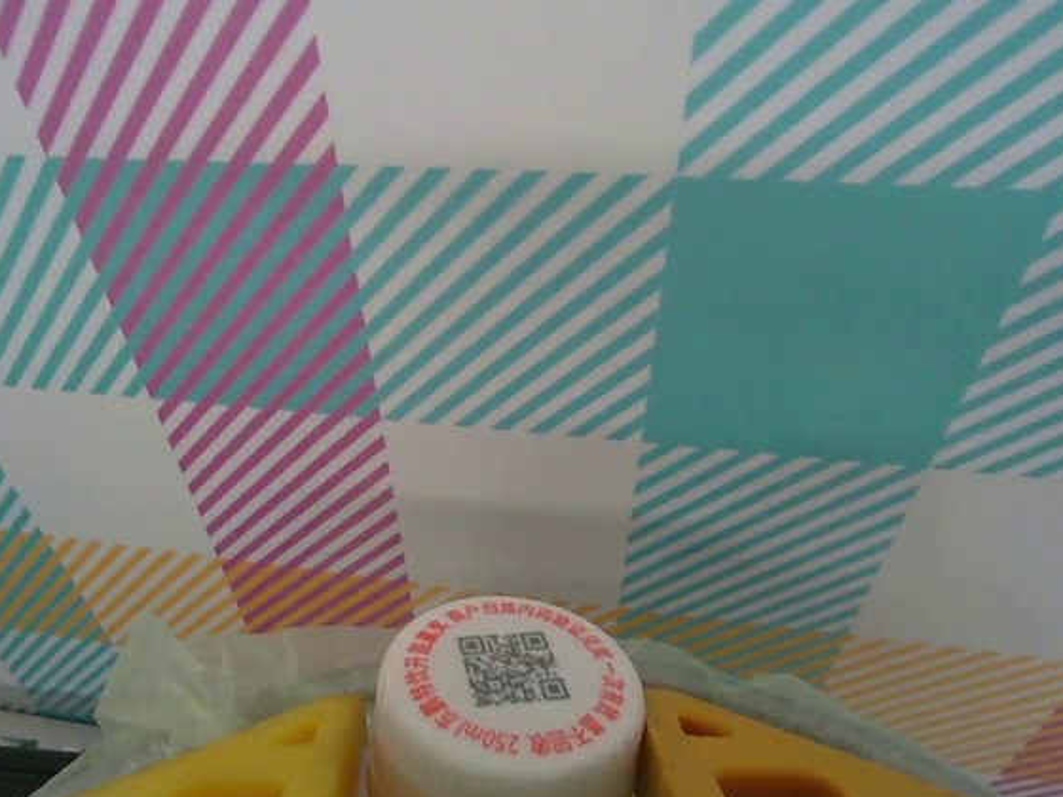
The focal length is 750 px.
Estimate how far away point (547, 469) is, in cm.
25.7
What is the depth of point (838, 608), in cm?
27.7
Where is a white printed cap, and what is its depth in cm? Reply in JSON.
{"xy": [509, 703], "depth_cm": 7.6}
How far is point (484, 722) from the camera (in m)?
0.073
